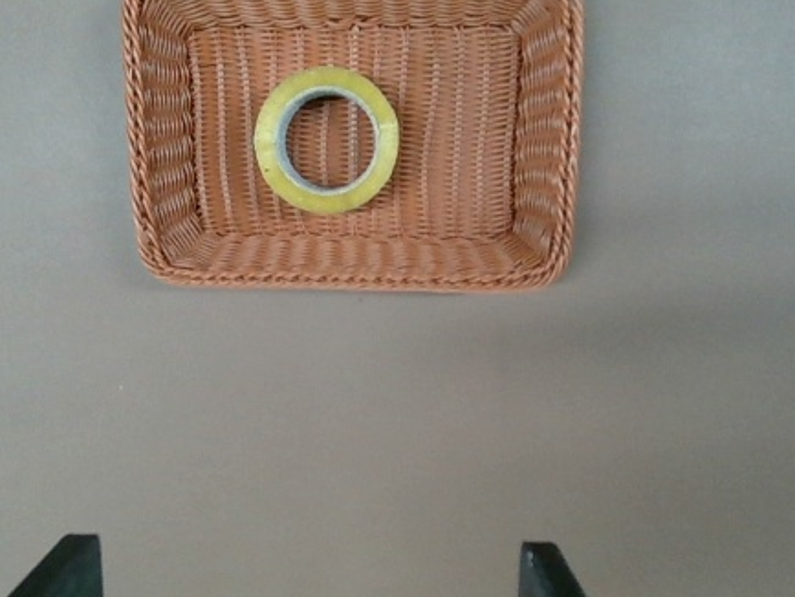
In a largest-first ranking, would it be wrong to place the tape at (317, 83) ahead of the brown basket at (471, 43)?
yes
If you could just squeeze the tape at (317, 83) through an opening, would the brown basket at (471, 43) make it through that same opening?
no
